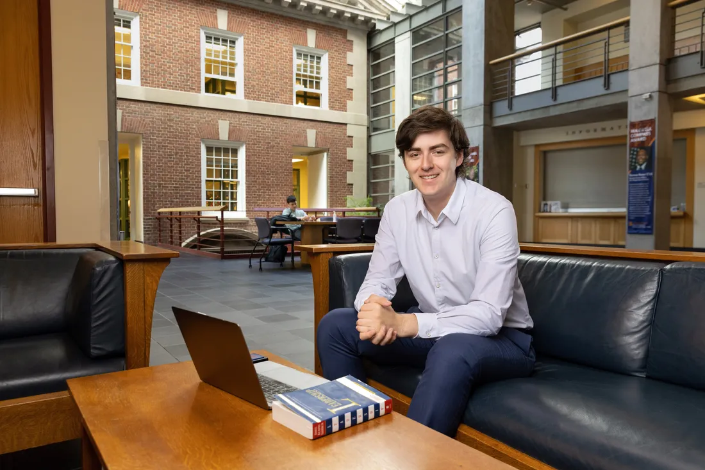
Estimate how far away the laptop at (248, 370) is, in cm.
126.6
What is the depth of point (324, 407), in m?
1.098
